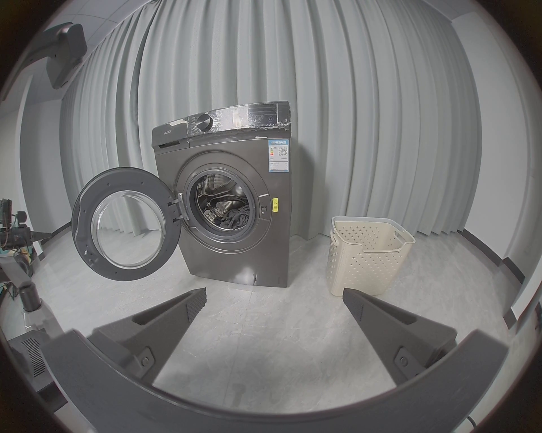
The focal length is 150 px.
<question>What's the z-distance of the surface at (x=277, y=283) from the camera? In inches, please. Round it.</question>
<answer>29 in</answer>
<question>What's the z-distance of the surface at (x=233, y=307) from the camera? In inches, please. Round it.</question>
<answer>26 in</answer>
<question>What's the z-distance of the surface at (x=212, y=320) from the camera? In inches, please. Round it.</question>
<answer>22 in</answer>
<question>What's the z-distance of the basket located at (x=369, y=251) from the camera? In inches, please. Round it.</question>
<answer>20 in</answer>
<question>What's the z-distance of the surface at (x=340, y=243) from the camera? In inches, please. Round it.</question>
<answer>23 in</answer>
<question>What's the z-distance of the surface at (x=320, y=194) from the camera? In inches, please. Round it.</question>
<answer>42 in</answer>
